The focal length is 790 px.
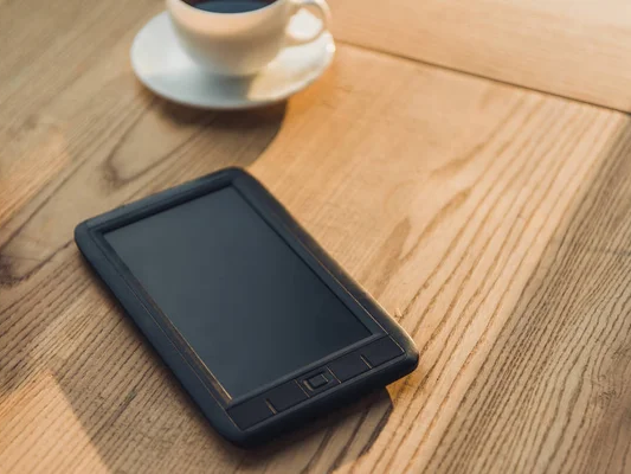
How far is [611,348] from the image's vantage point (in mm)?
653

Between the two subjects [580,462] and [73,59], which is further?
[73,59]

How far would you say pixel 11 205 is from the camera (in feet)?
2.56

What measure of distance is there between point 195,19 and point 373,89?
221 millimetres

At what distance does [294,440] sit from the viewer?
1.94 feet

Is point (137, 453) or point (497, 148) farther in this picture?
point (497, 148)

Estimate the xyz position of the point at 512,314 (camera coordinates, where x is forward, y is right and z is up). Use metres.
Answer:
(0.68, 0.17, -0.07)

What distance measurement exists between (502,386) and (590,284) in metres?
0.15

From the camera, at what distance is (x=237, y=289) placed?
0.67 meters

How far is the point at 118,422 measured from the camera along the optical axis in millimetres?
597

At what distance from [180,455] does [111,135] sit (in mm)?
408

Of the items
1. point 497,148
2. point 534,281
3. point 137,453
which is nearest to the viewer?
point 137,453

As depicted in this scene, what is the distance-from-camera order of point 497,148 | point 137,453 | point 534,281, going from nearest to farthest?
point 137,453
point 534,281
point 497,148

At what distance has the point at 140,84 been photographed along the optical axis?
0.92 m

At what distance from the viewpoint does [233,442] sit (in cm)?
57

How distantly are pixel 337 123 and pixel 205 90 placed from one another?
154 mm

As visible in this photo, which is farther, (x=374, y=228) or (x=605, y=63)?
(x=605, y=63)

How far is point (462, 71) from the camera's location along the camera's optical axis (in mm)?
942

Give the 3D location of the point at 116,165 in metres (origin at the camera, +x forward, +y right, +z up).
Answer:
(0.82, -0.21, 0.07)

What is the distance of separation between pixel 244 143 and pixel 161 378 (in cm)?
31

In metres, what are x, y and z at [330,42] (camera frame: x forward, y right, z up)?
(0.95, 0.02, 0.23)

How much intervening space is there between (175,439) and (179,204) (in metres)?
0.24

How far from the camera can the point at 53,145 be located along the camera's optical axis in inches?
33.1
